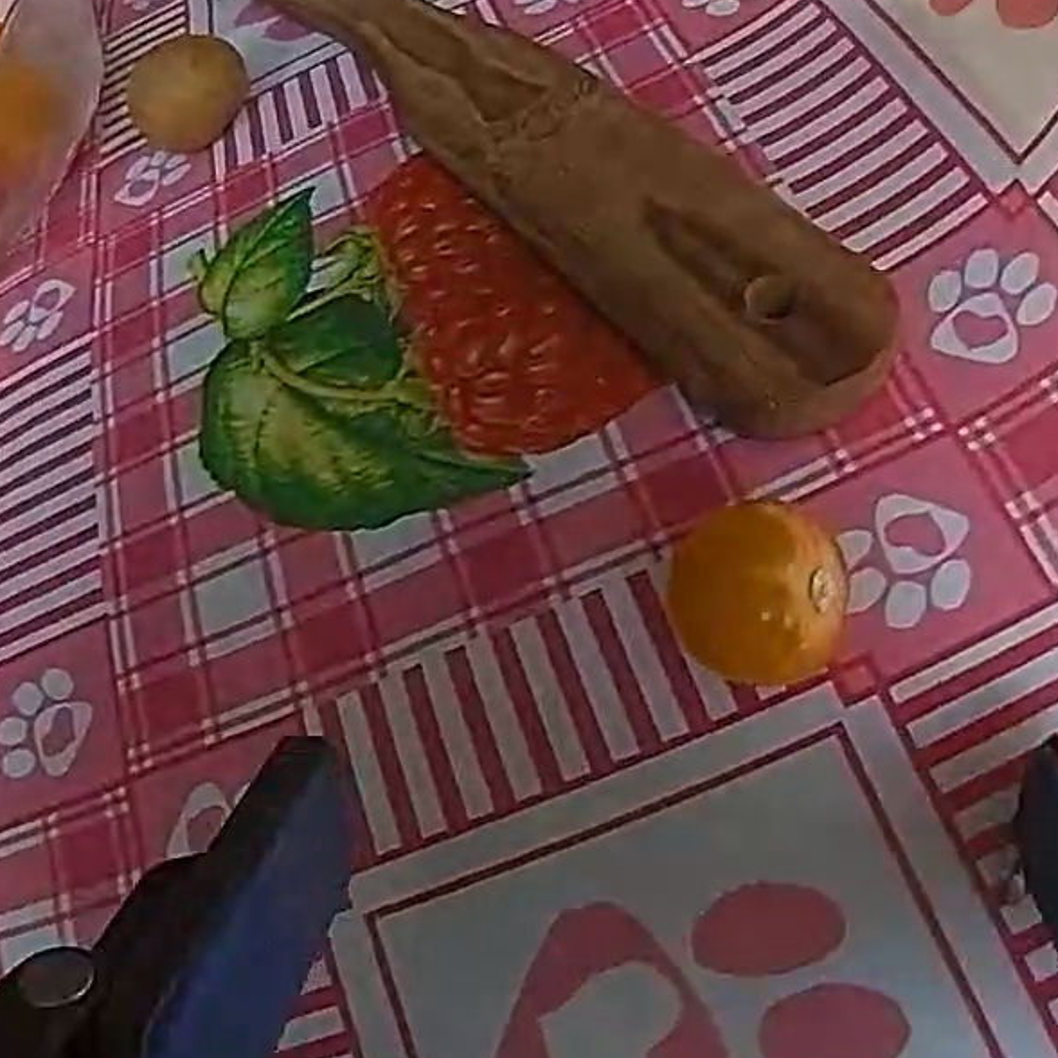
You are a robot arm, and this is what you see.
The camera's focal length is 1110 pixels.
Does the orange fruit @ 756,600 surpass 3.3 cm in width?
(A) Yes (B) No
B

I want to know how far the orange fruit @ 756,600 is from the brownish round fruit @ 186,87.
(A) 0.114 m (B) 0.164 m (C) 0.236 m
B

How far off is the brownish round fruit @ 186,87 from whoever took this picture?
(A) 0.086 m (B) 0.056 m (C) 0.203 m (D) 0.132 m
C

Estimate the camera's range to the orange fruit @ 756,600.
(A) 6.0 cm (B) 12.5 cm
B

